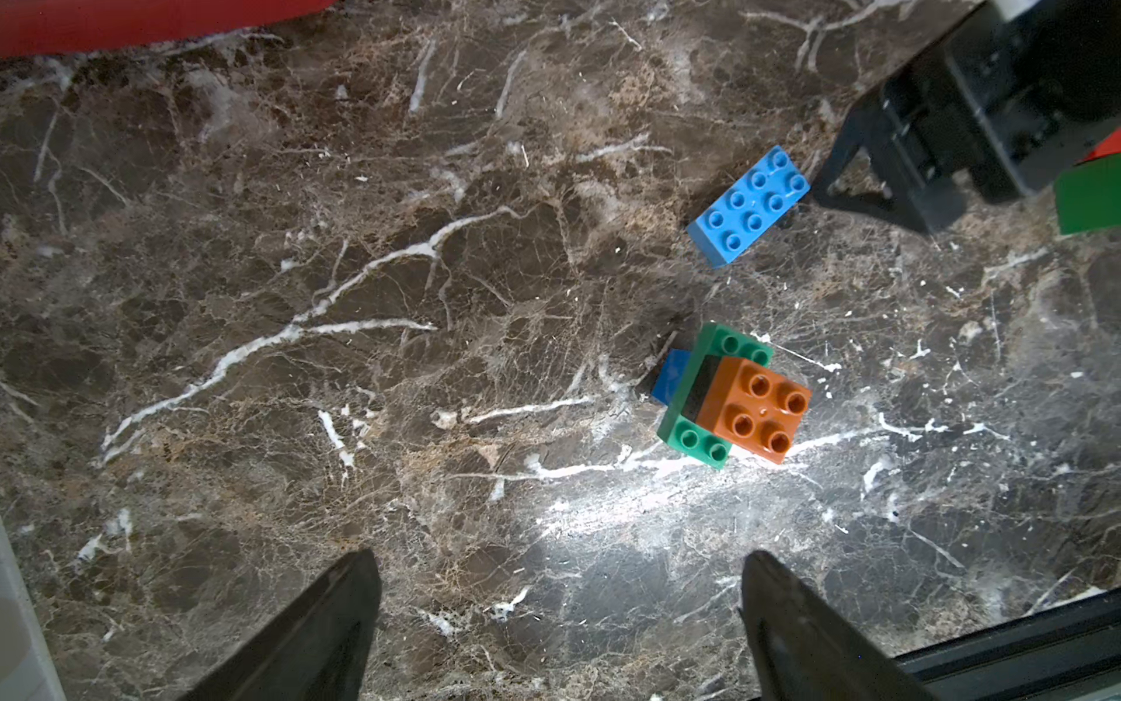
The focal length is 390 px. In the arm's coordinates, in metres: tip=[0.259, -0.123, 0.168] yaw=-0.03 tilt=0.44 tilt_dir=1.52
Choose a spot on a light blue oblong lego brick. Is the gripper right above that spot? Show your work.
Light blue oblong lego brick: at (749, 207)
Spot straight below the gripper: (553, 426)
Gap right in the image: about 0.115 m
Gap up in the image: about 0.126 m
Image right, in the arm's axes = (cos(yaw), sin(yaw)) = (cos(-0.03), sin(-0.03)) = (1.000, -0.030)
Image up, in the arm's axes = (-sin(yaw), cos(yaw)) = (0.030, 1.000)
Move = gap right * image right + gap up * image up = 0.115 * (1.000, -0.030) + 0.126 * (0.030, 1.000) = (0.119, 0.123) m
Target = tip + move = (0.259, -0.123) + (0.119, 0.123) = (0.378, 0.000) m
Distance to move = sqrt(0.119^2 + 0.123^2) = 0.171 m
Lined up (within 0.02 m)? 0.171 >= 0.02, so no
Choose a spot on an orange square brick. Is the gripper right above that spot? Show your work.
Orange square brick: at (755, 410)
Spot straight below the gripper: (553, 426)
Gap right in the image: about 0.082 m
Gap up in the image: about 0.026 m
Image right, in the arm's axes = (cos(yaw), sin(yaw)) = (cos(-0.03), sin(-0.03)) = (1.000, -0.030)
Image up, in the arm's axes = (-sin(yaw), cos(yaw)) = (0.030, 1.000)
Move = gap right * image right + gap up * image up = 0.082 * (1.000, -0.030) + 0.026 * (0.030, 1.000) = (0.083, 0.024) m
Target = tip + move = (0.259, -0.123) + (0.083, 0.024) = (0.342, -0.099) m
Distance to move = sqrt(0.083^2 + 0.024^2) = 0.086 m
Lined up (within 0.02 m)? 0.086 >= 0.02, so no
